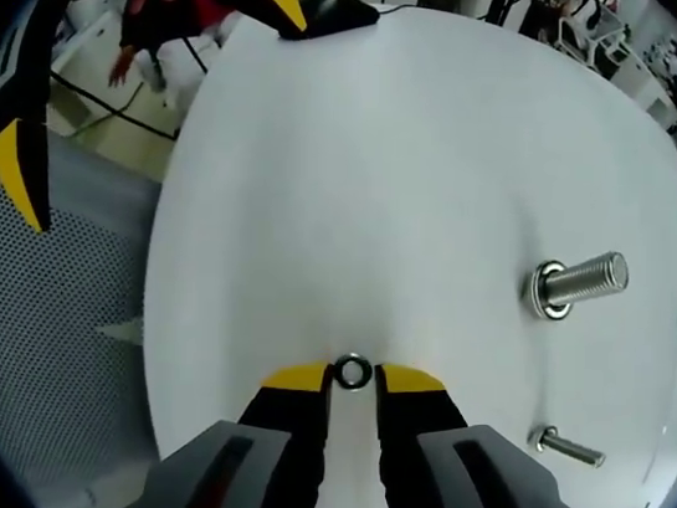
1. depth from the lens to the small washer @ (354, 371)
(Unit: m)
0.124 meters
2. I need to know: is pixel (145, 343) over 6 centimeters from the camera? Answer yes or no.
yes
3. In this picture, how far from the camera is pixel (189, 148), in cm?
16.9 centimeters
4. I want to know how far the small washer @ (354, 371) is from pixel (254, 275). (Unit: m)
0.074 meters
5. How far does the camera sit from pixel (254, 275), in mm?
140 millimeters
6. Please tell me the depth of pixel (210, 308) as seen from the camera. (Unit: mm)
136 millimeters
